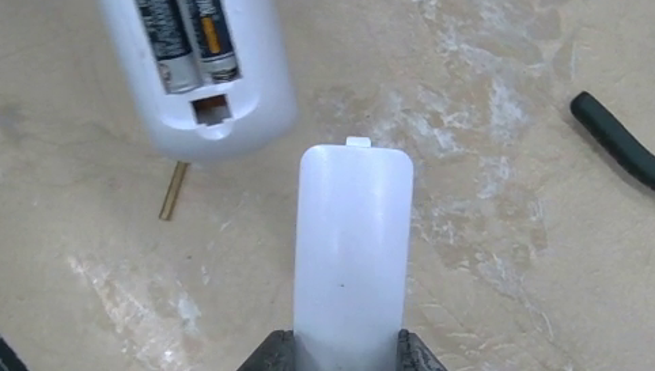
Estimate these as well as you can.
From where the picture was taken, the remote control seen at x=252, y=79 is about 0.167 meters away.
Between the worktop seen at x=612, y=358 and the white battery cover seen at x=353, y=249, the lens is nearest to the white battery cover.
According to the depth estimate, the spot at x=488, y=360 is 0.246 meters from the camera.
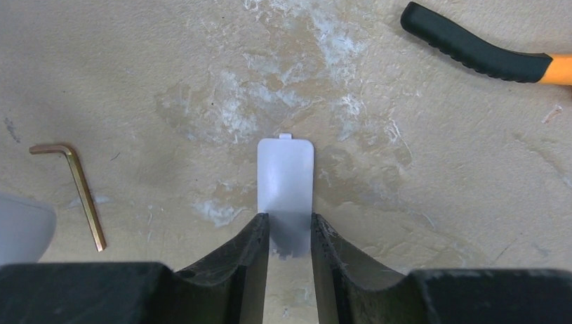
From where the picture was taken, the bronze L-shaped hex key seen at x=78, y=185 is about 0.161 meters away.
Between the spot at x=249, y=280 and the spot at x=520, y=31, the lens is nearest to the spot at x=249, y=280.
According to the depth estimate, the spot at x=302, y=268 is 0.168 meters from the camera.
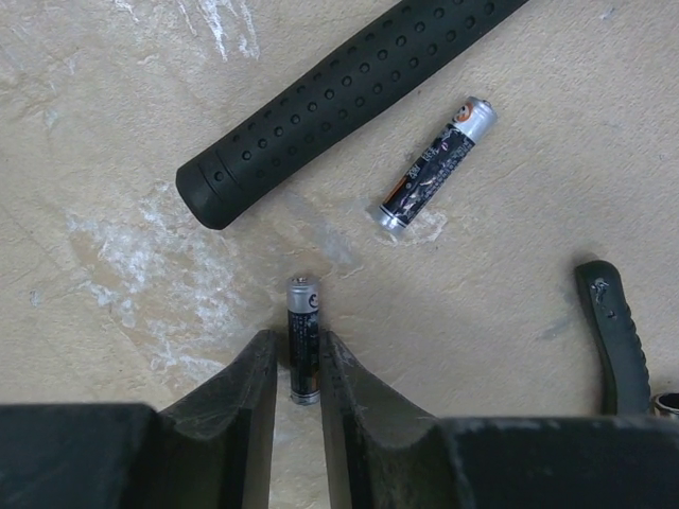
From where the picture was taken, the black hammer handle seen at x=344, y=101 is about 0.116 meters away.
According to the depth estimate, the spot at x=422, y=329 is 0.153 meters from the camera.
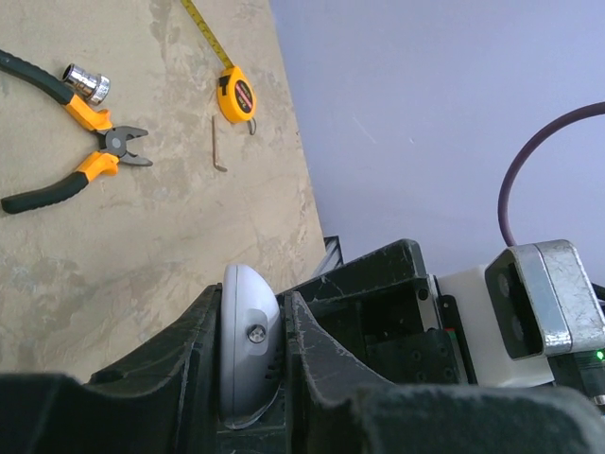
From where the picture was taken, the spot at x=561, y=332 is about 0.152 meters away.
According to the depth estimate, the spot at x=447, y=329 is 0.199 meters from the camera.
